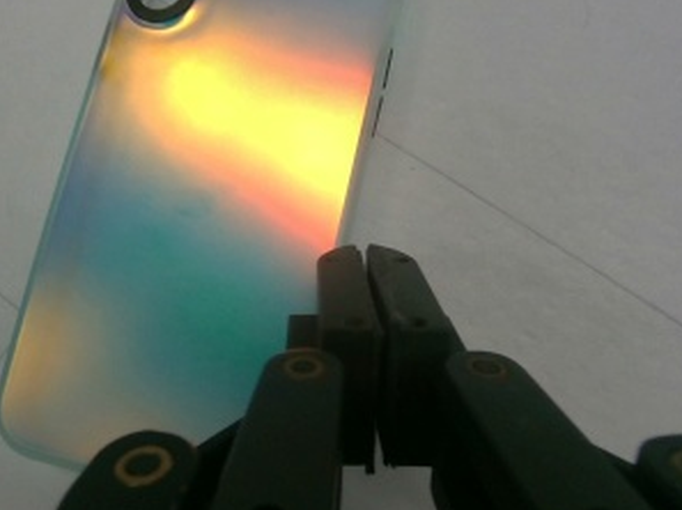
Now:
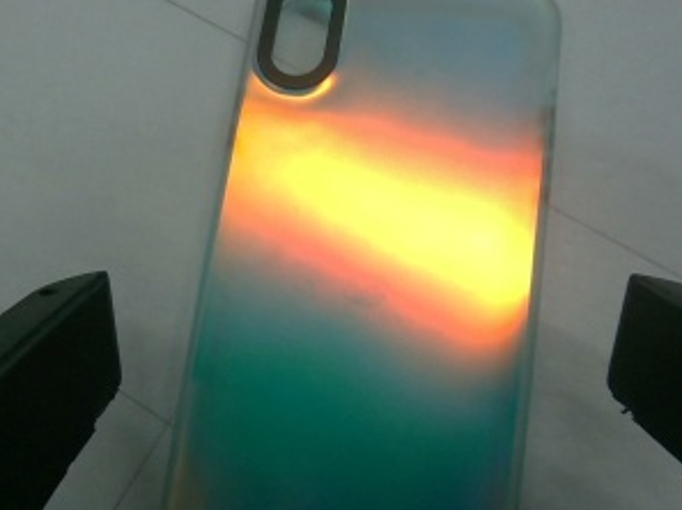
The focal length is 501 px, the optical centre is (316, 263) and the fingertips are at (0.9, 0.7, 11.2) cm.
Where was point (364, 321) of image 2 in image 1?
[188, 231]
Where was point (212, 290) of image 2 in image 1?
[65, 198]
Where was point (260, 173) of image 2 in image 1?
[118, 98]
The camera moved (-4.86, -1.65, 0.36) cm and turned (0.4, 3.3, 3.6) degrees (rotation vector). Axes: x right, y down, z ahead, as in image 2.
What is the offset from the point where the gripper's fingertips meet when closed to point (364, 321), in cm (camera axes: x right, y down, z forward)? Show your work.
In image 1: (188, 231)
Lens distortion: small
Without the rotation = (188, 231) rotated by (-0.4, -3.3, -3.6) degrees = (155, 243)
Disparity in x = 155 − 364 = -209 px
Pixels from centre = 155 − 316 = -161 px
Depth = (focal length × move right − pixels from centre × move ahead) / disparity = (501 × (-4.86) − (-161) × 0.36) / (-209) = (-2434.86 − (-57.96)) / (-209) = -2376.9 / (-209) = 11.4 cm
Right of the camera = (x − centre x) × depth / focal length = (364 − 316) × 11.4 / 501 = 1.1 cm
Down from the camera = (y − centre y) × depth / focal length = (321 − 263) × 11.4 / 501 = 1.3 cm
Offset = (right, down, depth) − fingertips = (1.1, 1.3, 11.4) − (0.9, 0.7, 11.2) = (0.2, 0.6, 0.2) cm
Between the fingers? yes
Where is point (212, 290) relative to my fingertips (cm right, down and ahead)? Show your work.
In image 1: (65, 198)
Lens distortion: small
Without the rotation = (65, 198) rotated by (-0.4, -3.3, -3.6) degrees = (24, 217)
Disparity in x = 24 − 212 = -188 px
Pixels from centre = 24 − 316 = -292 px
Depth = (focal length × move right − pixels from centre × move ahead) / disparity = (501 × (-4.86) − (-292) × 0.36) / (-188) = (-2434.86 − (-105.12)) / (-188) = -2329.74 / (-188) = 12.4 cm
Right of the camera = (x − centre x) × depth / focal length = (212 − 316) × 12.4 / 501 = -2.6 cm
Down from the camera = (y − centre y) × depth / focal length = (290 − 263) × 12.4 / 501 = 0.7 cm
Offset = (right, down, depth) − fingertips = (-2.6, 0.7, 12.4) − (0.9, 0.7, 11.2) = (-3.5, 0.0, 1.2) cm
Between the fingers? maybe
